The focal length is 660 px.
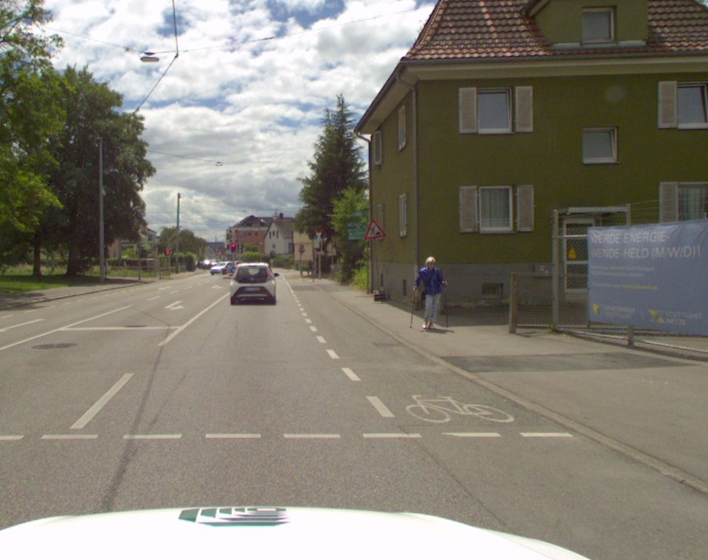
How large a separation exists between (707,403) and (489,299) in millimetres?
12072

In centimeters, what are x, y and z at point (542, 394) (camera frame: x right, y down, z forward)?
(199, 124, 794)

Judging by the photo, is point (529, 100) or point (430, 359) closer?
point (430, 359)

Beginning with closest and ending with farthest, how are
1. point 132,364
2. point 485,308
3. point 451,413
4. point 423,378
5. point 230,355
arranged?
point 451,413
point 423,378
point 132,364
point 230,355
point 485,308

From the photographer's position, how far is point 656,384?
28.7 ft

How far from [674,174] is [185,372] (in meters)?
16.2

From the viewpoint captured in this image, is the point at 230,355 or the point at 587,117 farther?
the point at 587,117

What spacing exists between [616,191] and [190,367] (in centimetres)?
1465

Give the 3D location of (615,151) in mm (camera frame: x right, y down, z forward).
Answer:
(6962, -3567, 20006)

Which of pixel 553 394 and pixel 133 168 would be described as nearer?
pixel 553 394

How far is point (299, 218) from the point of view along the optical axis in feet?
224

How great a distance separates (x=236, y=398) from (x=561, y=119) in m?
15.3

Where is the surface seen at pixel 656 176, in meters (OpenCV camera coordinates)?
(8.01, -2.87, 20.10)

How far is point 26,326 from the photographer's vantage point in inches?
599

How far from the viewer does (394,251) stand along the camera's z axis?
76.9ft

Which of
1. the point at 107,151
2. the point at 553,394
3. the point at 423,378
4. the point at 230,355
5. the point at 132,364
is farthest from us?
the point at 107,151

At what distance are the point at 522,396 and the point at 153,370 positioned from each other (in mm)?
4698

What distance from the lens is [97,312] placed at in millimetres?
19581

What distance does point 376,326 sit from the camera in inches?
622

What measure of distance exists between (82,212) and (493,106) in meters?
31.6

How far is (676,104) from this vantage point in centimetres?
2428

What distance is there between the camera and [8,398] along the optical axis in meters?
7.00

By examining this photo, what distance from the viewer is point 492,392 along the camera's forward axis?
817cm
